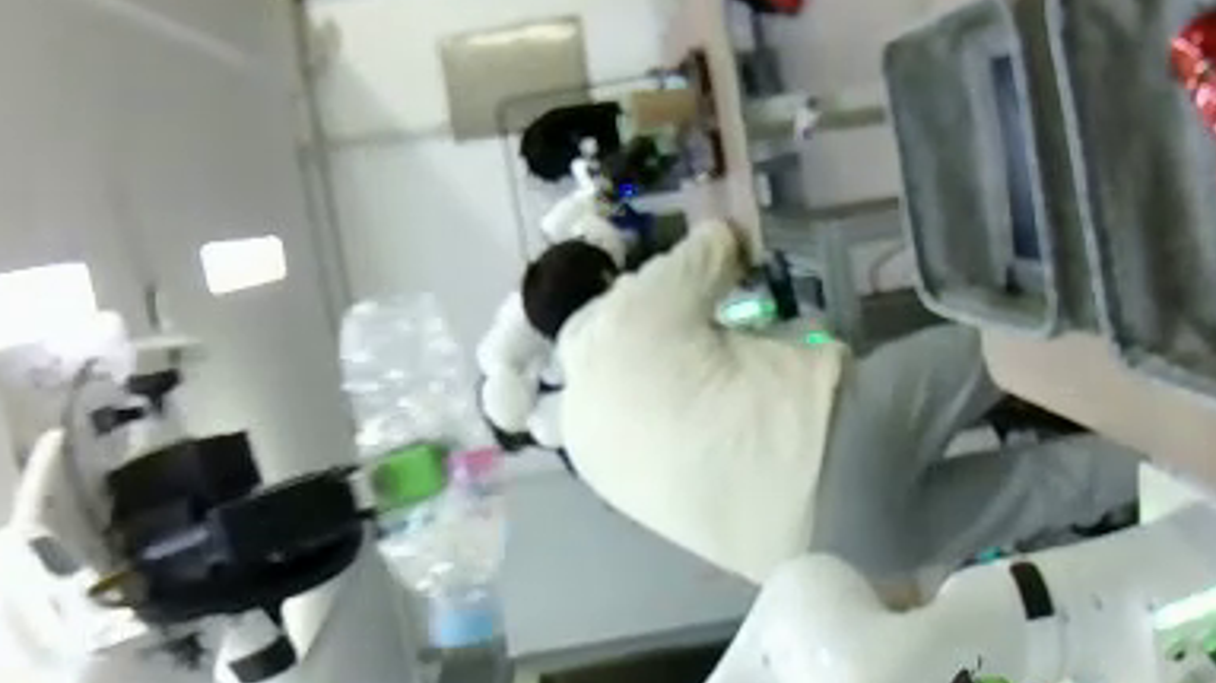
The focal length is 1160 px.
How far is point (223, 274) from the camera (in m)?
4.242
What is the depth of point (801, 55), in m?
4.759
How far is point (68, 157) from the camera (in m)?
3.075
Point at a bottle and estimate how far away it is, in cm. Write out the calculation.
Position in the image: (407, 376)
Endpoints: (368, 483), (495, 454)
Size in pixels = sqrt((495 - 368)**2 + (483 - 454)**2) = 130 px
Actual size ~ 6.0 cm
Distance from the camera = focal length * actual size / size in pixels = 1160 * 6.0 / 130 = 53.5 cm
